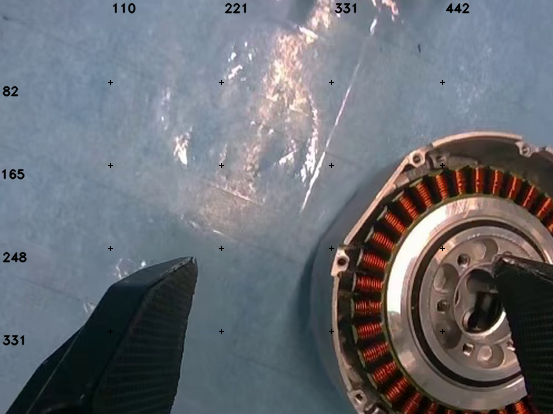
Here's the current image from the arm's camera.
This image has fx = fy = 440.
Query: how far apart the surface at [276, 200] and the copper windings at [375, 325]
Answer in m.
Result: 0.05 m or so.
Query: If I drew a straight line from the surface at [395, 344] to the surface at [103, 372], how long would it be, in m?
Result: That's roughly 0.09 m.
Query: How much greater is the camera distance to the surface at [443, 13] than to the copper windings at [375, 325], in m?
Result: Close to 0.04 m.
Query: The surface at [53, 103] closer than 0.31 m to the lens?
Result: Yep
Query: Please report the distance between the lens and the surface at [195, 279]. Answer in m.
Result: Depth: 0.10 m.
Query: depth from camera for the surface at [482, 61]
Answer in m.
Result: Close to 0.17 m.
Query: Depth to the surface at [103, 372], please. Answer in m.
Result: That's 0.06 m.
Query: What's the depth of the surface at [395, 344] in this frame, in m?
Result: Estimated at 0.13 m.
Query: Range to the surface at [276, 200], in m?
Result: About 0.14 m from the camera.
